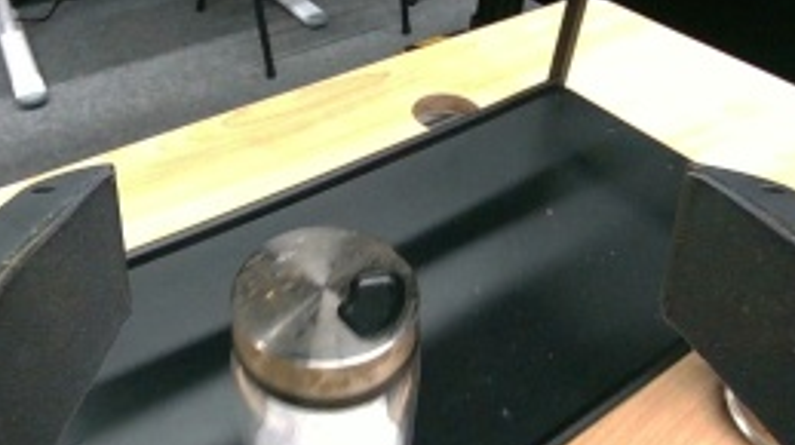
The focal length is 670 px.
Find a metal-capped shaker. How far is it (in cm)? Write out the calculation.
Pixel: (323, 296)
Edges: (240, 386), (415, 386)
Size in pixels = 415 − 240 = 175 px
Real size ≈ 4.5 cm
Depth = focal length × real size / size in pixels = 670 × 4.5 / 175 = 17.2 cm
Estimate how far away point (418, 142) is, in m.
0.391
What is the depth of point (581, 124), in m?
0.415
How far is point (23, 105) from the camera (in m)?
1.664
